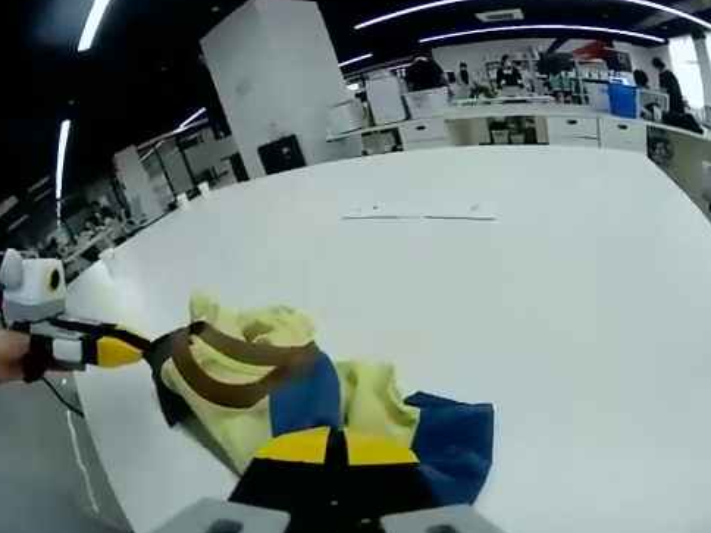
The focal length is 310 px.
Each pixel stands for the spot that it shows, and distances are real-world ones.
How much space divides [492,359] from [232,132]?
11.499 ft

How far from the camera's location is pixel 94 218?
3907mm

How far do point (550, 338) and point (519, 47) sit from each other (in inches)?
265.02

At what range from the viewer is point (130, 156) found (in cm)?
421.7

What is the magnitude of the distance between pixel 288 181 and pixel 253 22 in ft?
7.82

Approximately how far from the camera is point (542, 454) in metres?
0.15

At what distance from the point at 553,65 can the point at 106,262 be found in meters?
6.29

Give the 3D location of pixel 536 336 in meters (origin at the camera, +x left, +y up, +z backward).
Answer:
(-0.160, -0.059, -0.233)

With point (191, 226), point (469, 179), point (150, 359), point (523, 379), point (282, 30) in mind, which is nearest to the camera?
point (523, 379)

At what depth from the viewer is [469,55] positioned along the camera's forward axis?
488.2cm

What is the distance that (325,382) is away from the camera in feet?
0.60

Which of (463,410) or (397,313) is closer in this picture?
(463,410)

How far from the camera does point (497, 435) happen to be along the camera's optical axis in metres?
0.17

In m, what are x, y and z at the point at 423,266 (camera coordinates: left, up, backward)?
(-0.085, 0.000, -0.380)

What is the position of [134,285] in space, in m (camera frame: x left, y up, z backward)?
(0.563, -0.043, -0.645)

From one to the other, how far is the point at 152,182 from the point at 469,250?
5.87 meters

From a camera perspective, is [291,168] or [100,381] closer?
[100,381]

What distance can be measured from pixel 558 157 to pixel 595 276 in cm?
58.4

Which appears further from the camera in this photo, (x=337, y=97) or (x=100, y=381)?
(x=337, y=97)

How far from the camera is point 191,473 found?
0.19 meters

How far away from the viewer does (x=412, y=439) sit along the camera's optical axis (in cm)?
17.7

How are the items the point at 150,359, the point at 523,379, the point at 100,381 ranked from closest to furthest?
the point at 523,379
the point at 150,359
the point at 100,381

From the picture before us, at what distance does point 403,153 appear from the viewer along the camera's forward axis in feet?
3.48
